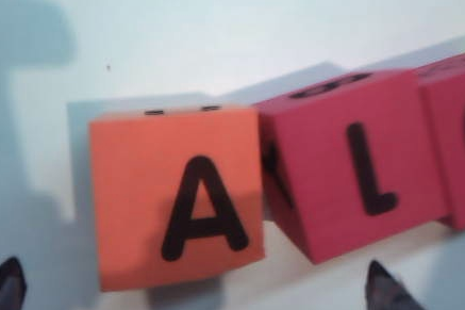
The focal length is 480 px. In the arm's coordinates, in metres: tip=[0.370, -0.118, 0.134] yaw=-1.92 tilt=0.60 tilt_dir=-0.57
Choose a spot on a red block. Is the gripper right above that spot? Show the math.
Red block: at (350, 173)
Spot straight below the gripper: (183, 220)
Gap right in the image ≈ 0.054 m
Gap up in the image ≈ 0.014 m
Image right, in the arm's axes = (cos(yaw), sin(yaw)) = (cos(-1.92), sin(-1.92)) = (-0.342, -0.940)
Image up, in the arm's axes = (-sin(yaw), cos(yaw)) = (0.940, -0.342)
Move = gap right * image right + gap up * image up = 0.054 * (-0.342, -0.940) + 0.014 * (0.940, -0.342) = (-0.005, -0.056) m
Target = tip + move = (0.370, -0.118) + (-0.005, -0.056) = (0.365, -0.174) m
Distance to move = sqrt((-0.005)^2 + (-0.056)^2) = 0.056 m
Lined up (within 0.02 m)? 0.056 >= 0.02, so no
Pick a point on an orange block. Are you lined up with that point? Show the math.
Orange block: at (178, 173)
Spot straight below the gripper: (183, 220)
Gap right in the image ≈ -0.002 m
Gap up in the image ≈ 0.014 m
Image right, in the arm's axes = (cos(yaw), sin(yaw)) = (cos(-1.92), sin(-1.92)) = (-0.342, -0.940)
Image up, in the arm's axes = (-sin(yaw), cos(yaw)) = (0.940, -0.342)
Move = gap right * image right + gap up * image up = -0.002 * (-0.342, -0.940) + 0.014 * (0.940, -0.342) = (0.014, -0.003) m
Target = tip + move = (0.370, -0.118) + (0.014, -0.003) = (0.384, -0.121) m
Distance to move = sqrt(0.014^2 + (-0.003)^2) = 0.014 m
Lined up (within 0.02 m)? 0.014 < 0.02, so yes
